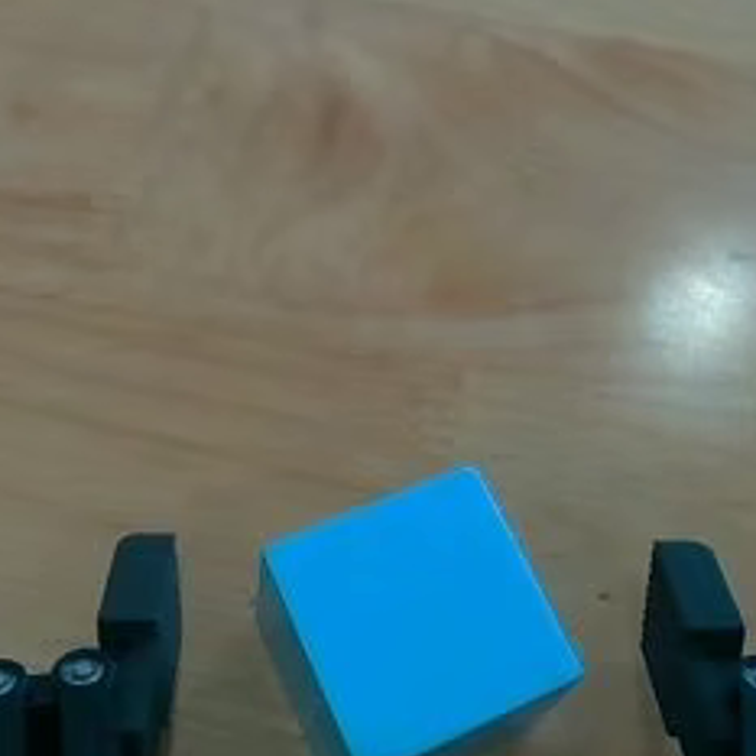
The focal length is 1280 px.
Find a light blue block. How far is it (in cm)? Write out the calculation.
Position in the image: (403, 618)
Edges: (344, 517), (464, 743)
Apparent size = √((464 − 344)² + (743 − 517)²) = 256 px
Real size ≈ 3.0 cm
Distance from the camera = focal length × real size ÷ apparent size = 1280 × 3.0 ÷ 256 = 15.0 cm
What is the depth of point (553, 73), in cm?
24.0
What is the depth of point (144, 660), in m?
0.150
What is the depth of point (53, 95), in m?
0.230
